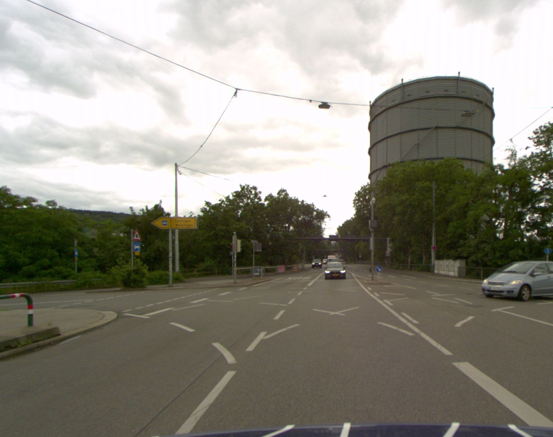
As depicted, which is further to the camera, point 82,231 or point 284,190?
point 284,190

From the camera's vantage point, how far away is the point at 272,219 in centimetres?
5179

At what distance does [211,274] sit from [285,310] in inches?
1110

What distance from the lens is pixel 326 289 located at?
17.6 m

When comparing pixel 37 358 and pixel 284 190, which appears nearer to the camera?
pixel 37 358

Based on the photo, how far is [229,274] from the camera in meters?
38.8

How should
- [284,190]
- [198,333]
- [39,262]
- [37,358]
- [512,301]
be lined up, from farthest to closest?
[284,190] > [39,262] > [512,301] > [198,333] > [37,358]

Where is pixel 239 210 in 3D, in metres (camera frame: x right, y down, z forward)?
(-4.83, -0.94, 50.96)

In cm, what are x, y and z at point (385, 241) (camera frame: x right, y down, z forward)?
(2044, 399, 5732)

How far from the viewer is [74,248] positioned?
29798mm

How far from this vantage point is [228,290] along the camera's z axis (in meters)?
19.8

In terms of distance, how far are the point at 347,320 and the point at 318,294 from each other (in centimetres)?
682

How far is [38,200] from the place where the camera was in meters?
32.0

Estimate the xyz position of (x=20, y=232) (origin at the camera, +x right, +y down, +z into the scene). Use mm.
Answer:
(-20325, 1511, 31882)

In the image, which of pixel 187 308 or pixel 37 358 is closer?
pixel 37 358

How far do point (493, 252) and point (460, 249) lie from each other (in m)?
3.18

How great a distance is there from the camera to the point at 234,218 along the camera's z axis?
42302 millimetres

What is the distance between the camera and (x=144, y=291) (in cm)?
2161

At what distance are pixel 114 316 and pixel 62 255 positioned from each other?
2603 centimetres

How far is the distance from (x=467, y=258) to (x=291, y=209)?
30.9m

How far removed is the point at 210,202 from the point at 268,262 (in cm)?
1240

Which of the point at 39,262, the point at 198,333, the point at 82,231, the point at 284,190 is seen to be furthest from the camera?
the point at 284,190

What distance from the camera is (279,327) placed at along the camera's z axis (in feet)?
26.3
